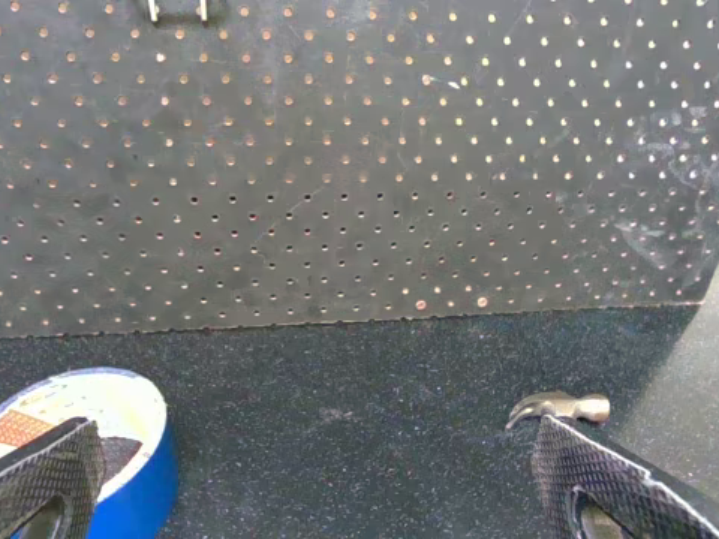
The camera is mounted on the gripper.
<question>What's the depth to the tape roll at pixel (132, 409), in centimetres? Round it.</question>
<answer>About 26cm.</answer>
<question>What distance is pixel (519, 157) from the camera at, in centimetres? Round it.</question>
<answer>About 36cm.</answer>
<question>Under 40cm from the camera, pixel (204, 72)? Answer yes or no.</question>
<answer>Yes.</answer>
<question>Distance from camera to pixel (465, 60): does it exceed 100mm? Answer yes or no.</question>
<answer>Yes.</answer>
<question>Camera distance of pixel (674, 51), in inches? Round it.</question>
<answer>Estimated at 14in.</answer>
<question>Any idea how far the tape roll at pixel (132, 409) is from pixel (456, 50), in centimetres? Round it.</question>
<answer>My estimate is 29cm.</answer>
